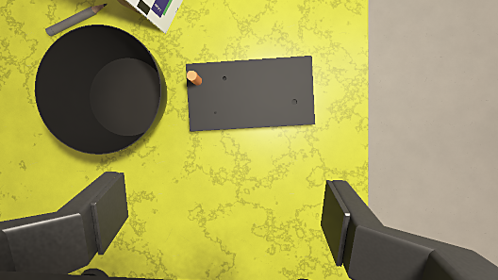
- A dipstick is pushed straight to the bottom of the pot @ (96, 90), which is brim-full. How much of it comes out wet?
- 10.0 cm
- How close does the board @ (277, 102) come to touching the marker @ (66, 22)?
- 16.7 cm
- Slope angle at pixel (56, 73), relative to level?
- 81 degrees
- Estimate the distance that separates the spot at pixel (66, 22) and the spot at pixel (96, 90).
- 12.0 cm
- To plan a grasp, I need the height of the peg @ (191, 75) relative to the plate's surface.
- 5.1 cm
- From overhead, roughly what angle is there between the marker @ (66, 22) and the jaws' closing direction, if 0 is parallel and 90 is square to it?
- 26 degrees
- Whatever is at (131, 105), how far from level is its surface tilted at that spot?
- 0 degrees
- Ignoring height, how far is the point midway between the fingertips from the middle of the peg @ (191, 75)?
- 12.2 cm
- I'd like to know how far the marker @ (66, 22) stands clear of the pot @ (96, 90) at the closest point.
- 7.4 cm
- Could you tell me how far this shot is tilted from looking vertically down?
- 3 degrees
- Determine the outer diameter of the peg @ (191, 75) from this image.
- 1.4 cm
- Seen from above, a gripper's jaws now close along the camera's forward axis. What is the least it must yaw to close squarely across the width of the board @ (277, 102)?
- 3 degrees
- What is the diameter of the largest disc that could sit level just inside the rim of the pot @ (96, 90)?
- 17.1 cm
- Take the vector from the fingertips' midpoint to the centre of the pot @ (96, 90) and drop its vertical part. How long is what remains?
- 20.6 cm
